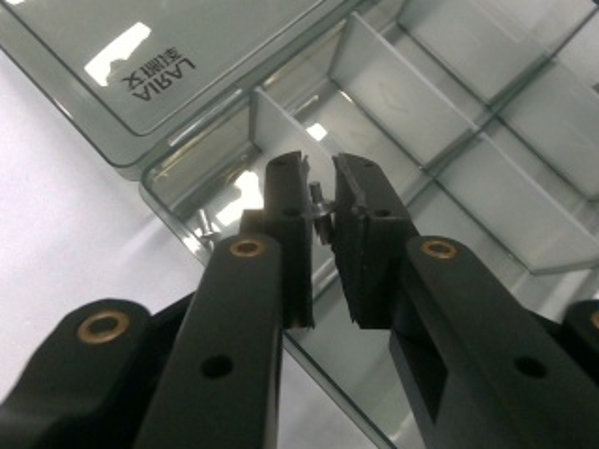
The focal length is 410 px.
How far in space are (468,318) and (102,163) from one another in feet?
0.50

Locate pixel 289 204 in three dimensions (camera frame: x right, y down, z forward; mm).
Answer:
(-2, -4, 90)

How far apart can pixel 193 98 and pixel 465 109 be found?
0.412 ft

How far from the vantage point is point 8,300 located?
146mm

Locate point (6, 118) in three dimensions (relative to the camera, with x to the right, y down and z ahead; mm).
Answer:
(-119, -43, 162)

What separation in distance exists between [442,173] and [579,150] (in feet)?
0.20

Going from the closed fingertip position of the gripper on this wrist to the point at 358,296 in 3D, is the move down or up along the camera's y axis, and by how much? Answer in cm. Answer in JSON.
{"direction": "down", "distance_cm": 2.1}

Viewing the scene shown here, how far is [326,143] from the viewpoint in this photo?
0.18 metres

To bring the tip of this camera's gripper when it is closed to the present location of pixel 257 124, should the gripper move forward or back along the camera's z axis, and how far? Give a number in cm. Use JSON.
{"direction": "forward", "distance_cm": 4.7}

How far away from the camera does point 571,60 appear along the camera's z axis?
197 millimetres

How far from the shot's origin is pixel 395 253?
0.282 ft

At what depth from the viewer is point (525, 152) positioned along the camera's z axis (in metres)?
0.19

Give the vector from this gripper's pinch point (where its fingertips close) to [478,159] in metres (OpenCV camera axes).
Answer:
(0.063, -0.020, 0.045)

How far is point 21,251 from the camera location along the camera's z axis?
0.15 meters

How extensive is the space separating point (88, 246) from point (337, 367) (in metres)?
0.11

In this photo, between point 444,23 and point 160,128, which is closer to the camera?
point 160,128

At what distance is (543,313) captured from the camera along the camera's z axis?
17.4cm

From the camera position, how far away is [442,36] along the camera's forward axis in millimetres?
187

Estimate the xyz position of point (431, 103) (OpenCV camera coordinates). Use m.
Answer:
(0.048, -0.044, 0.150)

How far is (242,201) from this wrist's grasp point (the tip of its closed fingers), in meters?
0.07

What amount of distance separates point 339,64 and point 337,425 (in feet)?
0.48

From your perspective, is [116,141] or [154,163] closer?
[154,163]

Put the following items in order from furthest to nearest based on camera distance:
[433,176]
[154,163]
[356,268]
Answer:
[433,176]
[154,163]
[356,268]

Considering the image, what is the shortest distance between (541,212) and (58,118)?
19.2cm

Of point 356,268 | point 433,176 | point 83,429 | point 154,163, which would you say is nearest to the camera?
point 83,429

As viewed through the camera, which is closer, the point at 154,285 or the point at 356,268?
the point at 356,268

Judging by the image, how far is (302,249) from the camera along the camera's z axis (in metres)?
0.09
